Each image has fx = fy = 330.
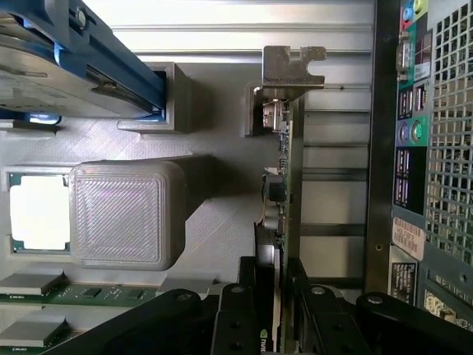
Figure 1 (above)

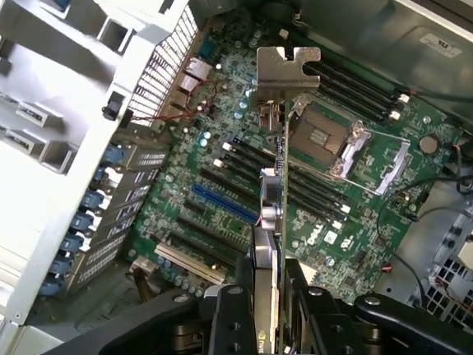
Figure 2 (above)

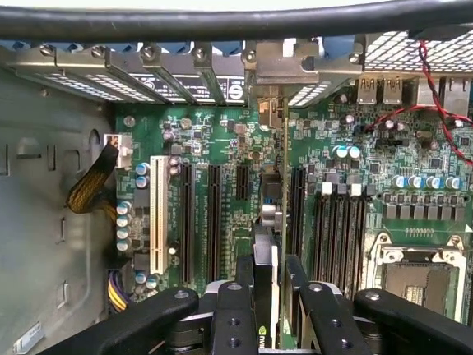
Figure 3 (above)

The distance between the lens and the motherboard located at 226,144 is 241 millimetres.
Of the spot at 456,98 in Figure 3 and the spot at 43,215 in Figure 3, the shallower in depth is the spot at 43,215 in Figure 3.
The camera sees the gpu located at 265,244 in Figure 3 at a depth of 152 millimetres.
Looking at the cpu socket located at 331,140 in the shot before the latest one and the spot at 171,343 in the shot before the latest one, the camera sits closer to the spot at 171,343 in the shot before the latest one.
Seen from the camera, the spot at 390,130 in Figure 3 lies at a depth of 235 millimetres.
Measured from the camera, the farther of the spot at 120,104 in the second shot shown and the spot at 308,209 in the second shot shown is the spot at 308,209 in the second shot shown.
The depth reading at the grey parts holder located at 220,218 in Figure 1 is 226 millimetres.
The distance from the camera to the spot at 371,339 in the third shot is 98 millimetres.
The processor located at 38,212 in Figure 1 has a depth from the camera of 216 millimetres.
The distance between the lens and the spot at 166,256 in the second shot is 369 millimetres.
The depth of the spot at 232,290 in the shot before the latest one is 109 millimetres.
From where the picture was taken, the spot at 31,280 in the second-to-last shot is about 231 millimetres away.
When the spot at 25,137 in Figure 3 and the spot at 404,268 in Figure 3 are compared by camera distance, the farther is the spot at 404,268 in Figure 3.
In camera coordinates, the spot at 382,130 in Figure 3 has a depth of 233 millimetres.
